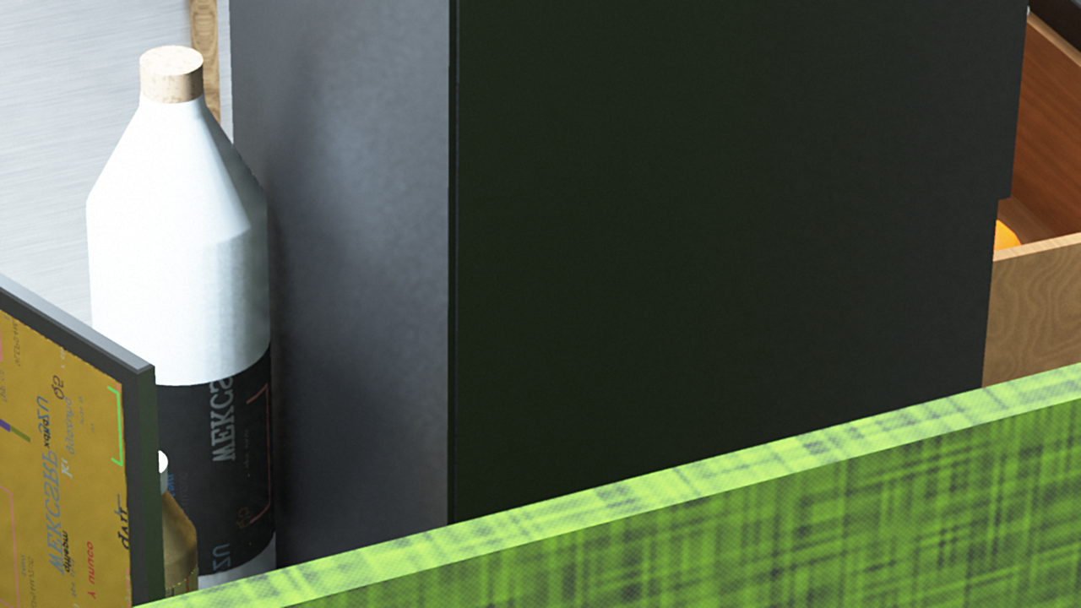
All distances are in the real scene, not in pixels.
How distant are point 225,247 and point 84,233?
1.958 metres

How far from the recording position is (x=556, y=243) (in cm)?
164.2

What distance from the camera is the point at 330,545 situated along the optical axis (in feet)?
6.148

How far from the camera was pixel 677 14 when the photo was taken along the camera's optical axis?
1.609 metres

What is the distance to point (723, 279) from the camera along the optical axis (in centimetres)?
169.0

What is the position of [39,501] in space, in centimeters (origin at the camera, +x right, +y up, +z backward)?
(-18.0, -7.1, -135.1)

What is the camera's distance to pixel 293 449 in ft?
6.239

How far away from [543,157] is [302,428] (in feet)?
1.032

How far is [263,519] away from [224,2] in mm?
2331

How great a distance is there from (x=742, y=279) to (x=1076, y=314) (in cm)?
19.8

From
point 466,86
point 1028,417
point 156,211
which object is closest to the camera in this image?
point 1028,417

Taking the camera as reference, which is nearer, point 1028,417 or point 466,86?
point 1028,417

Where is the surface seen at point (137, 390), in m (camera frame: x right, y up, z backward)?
(-0.137, -0.029, -1.277)

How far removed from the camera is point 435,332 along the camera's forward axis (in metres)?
1.661

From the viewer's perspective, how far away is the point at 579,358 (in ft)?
5.508

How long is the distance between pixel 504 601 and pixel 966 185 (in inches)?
20.71

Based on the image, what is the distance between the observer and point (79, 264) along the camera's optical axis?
3.691 m

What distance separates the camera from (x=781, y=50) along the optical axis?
5.383 ft

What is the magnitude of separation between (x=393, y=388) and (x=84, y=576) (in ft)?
1.317

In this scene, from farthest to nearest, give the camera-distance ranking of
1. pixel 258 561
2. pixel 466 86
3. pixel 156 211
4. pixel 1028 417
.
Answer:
pixel 258 561 → pixel 156 211 → pixel 466 86 → pixel 1028 417

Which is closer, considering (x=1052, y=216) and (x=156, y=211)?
(x=156, y=211)

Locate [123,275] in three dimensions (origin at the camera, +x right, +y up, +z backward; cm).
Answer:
(-20.2, 1.4, -181.6)

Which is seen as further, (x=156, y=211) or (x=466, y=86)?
(x=156, y=211)
